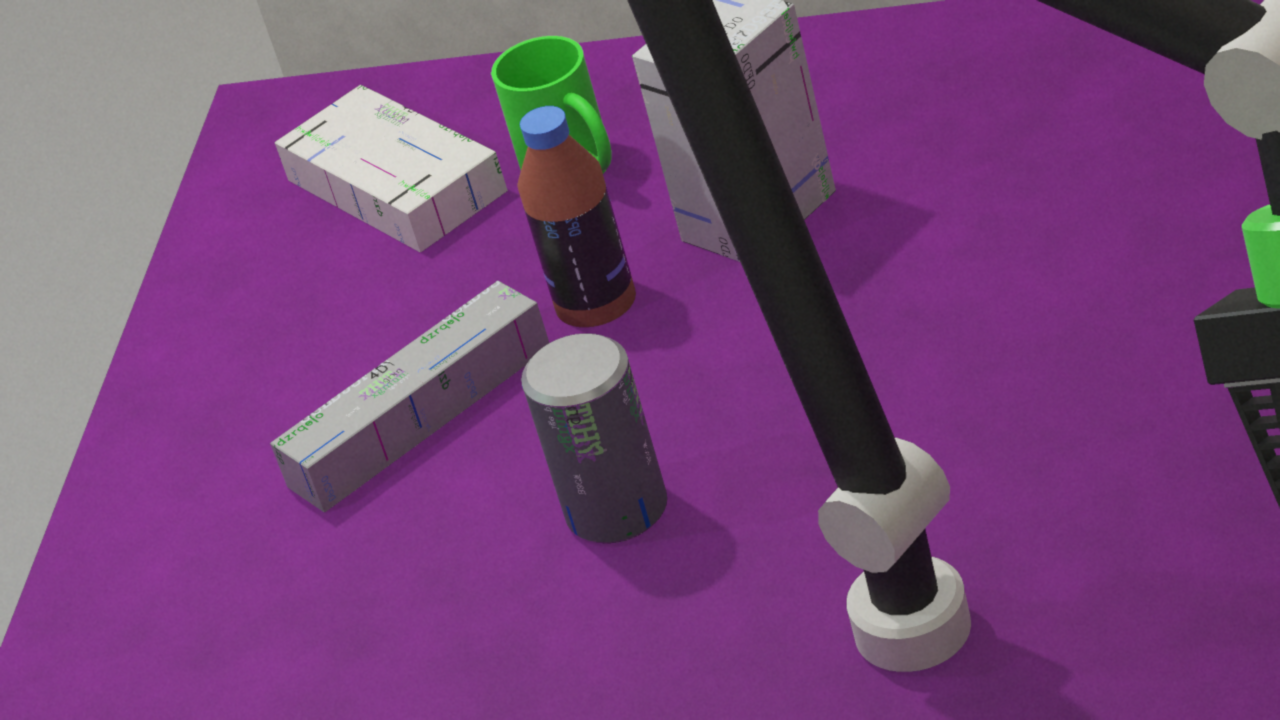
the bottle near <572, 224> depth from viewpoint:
2.01 m
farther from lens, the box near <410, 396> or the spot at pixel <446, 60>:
The spot at pixel <446, 60>
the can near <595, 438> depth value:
1.83 m
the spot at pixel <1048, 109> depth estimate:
2.14 m
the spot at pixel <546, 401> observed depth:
1.82 m
